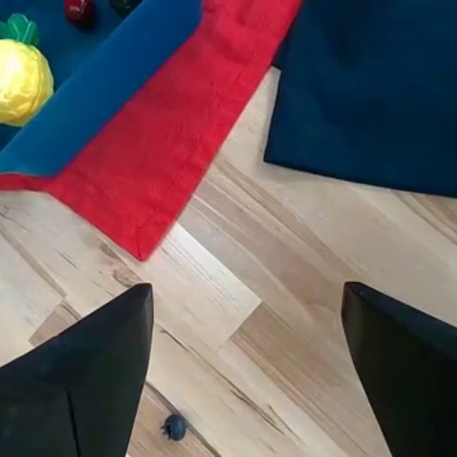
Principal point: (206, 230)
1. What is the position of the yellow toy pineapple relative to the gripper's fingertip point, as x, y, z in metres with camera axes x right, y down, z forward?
(-0.135, -0.111, 0.142)
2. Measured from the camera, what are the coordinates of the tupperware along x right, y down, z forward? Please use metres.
(-0.098, -0.058, 0.233)
